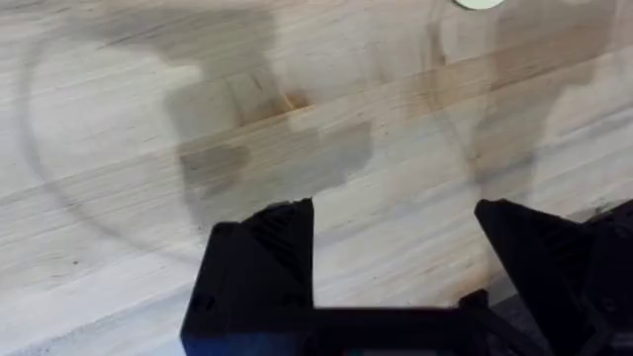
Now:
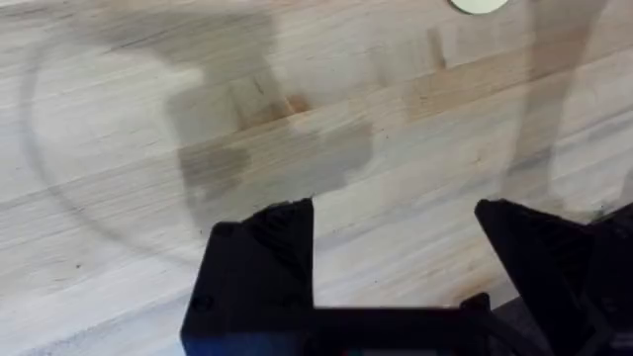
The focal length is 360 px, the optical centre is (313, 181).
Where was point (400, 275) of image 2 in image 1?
[398, 272]
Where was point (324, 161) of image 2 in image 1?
[323, 158]
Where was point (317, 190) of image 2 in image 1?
[317, 188]
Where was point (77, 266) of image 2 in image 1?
[75, 262]
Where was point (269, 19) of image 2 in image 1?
[267, 14]
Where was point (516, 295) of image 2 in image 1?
[515, 292]
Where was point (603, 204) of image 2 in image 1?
[602, 201]
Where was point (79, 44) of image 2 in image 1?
[76, 39]
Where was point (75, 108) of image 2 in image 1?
[72, 103]
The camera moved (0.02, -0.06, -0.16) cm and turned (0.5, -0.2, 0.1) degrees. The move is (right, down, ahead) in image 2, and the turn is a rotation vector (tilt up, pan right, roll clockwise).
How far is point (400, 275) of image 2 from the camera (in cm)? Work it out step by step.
Same point in image 1: (398, 272)
Lens distortion: small
Without the rotation = (398, 272) rotated by (-0.5, 0.2, -0.1) degrees = (400, 275)
Parallax in x = 400 − 400 = 0 px, too small to triangulate
Depth ≈ 45.7 cm
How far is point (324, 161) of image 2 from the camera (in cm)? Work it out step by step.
Same point in image 1: (323, 158)
Lens distortion: small
Without the rotation = (323, 158) rotated by (-0.5, 0.2, -0.1) degrees = (324, 161)
Parallax in x = 324 − 324 = 0 px, too small to triangulate
Depth ≈ 38.3 cm
